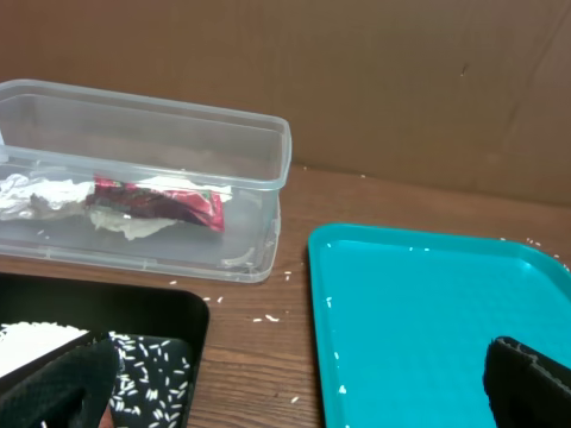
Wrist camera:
From the viewpoint of this photo, the spot at <527, 119> is 563 millimetres away.
Of the spot at <173, 90> and the spot at <546, 260>, the camera is farther from the spot at <173, 90>.
From the spot at <173, 90> to the spot at <466, 174> it is 474 millimetres.
